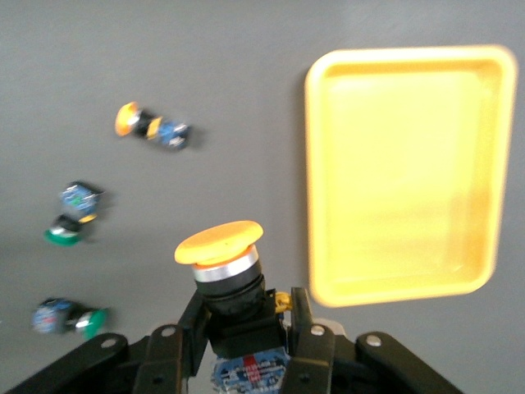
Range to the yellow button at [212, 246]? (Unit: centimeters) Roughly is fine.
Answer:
The depth is 13 centimeters.
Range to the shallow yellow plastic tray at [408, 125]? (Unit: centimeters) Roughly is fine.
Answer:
The depth is 42 centimeters.
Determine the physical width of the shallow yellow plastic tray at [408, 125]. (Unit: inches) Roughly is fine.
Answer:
About 11 inches, judging by the image.
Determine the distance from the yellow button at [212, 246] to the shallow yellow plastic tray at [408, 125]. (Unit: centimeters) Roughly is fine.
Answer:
I get 38 centimeters.
